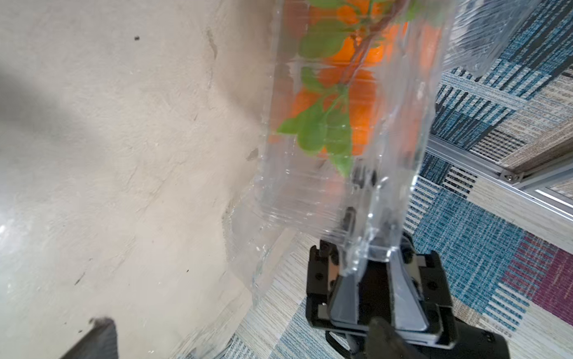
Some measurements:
Range to the point at [193, 65] in centimeters? Round it. Don't use digits.
=> fourteen centimetres
Which is farther from the spot the photo was taken from, the point at [202, 45] or the point at [473, 160]?
=> the point at [473, 160]
Which one is farther, camera-wise: the point at [419, 257] or the point at [0, 251]?
=> the point at [419, 257]
distance from camera to the point at [74, 121] in centimeters? Round it. Don't use digits.
=> ten centimetres
What's the camera's distance to the point at [371, 355] in centimeters? Round it. Don't use digits.
=> ten centimetres
